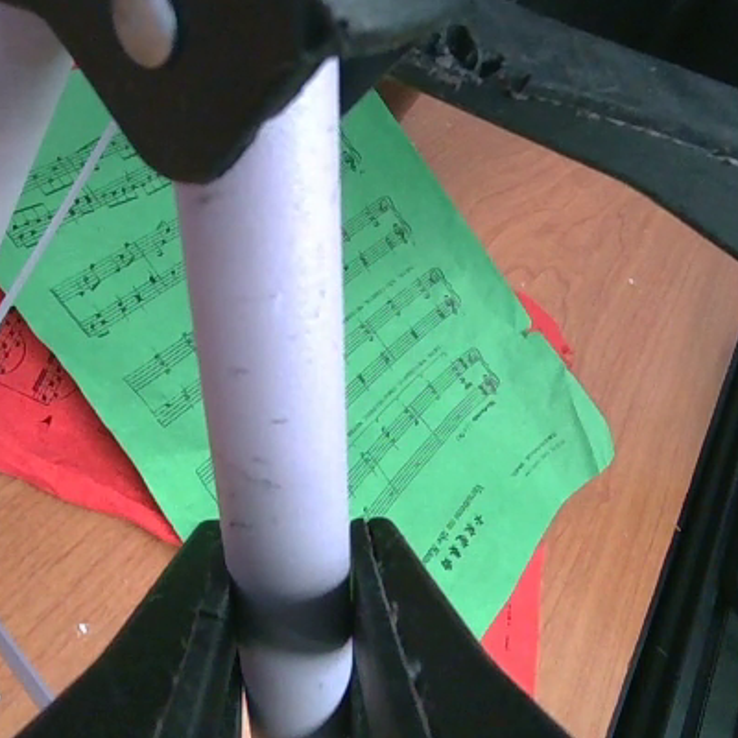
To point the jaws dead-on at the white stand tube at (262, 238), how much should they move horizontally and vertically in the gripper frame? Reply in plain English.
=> Depth aside, aligning with the white stand tube at (262, 238) needs a move of 0.3 cm left and 5.3 cm up.
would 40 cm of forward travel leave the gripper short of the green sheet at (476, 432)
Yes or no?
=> No.
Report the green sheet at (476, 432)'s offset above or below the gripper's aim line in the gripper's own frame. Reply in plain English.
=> In the tool frame, the vertical correction needed to align with the green sheet at (476, 432) is 12.9 cm down.
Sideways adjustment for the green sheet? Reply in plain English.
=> Seen from the wrist camera, the green sheet is offset from the fingertips by 8.8 cm right.
